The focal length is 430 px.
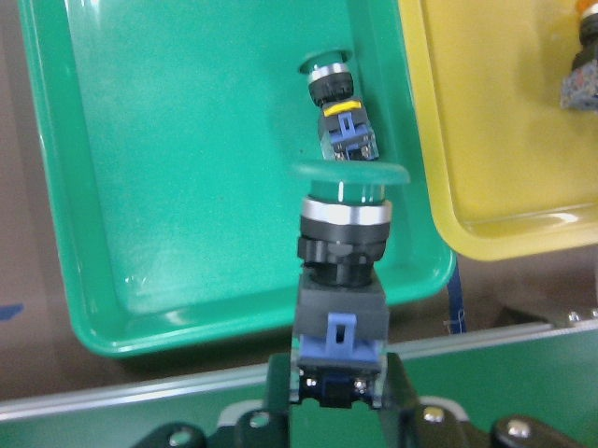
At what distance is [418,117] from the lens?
10.66 inches

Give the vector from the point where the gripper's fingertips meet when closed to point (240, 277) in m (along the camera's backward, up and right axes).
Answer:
(-0.131, 0.022, -0.052)

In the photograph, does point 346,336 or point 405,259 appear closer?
point 346,336

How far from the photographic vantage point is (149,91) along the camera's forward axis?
0.291 metres

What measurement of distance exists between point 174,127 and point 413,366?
21.2 centimetres

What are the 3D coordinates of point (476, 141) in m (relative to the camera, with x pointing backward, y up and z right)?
(-0.299, 0.057, 0.120)

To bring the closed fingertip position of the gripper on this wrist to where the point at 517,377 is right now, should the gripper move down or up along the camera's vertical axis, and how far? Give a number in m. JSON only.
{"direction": "down", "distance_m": 0.028}

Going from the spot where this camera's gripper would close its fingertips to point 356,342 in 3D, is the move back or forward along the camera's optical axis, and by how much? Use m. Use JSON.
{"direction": "back", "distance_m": 0.033}

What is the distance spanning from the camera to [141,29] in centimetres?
29.1

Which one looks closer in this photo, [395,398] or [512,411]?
[395,398]

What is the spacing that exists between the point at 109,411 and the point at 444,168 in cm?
23.9

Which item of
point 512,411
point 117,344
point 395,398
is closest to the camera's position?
point 395,398

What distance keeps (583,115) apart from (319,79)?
187 millimetres

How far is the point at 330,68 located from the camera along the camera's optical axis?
29.1 cm

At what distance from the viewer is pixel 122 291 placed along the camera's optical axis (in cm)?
28.6

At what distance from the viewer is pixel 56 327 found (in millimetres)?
285

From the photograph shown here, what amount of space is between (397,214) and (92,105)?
0.714 ft

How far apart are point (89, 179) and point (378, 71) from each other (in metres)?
0.207

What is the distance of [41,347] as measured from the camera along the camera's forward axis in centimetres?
28.4

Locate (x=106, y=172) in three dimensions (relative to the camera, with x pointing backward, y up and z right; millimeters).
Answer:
(-288, 34, -129)

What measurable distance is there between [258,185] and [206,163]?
0.037 metres

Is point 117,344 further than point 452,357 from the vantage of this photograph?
Yes

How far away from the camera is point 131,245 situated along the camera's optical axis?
288mm

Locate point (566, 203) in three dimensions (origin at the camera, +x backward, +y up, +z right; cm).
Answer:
(-30.1, 1.5, 18.4)

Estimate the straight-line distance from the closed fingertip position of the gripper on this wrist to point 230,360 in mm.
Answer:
151

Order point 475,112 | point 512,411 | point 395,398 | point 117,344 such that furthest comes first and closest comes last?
point 475,112 > point 117,344 > point 512,411 > point 395,398

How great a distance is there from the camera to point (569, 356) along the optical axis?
248mm
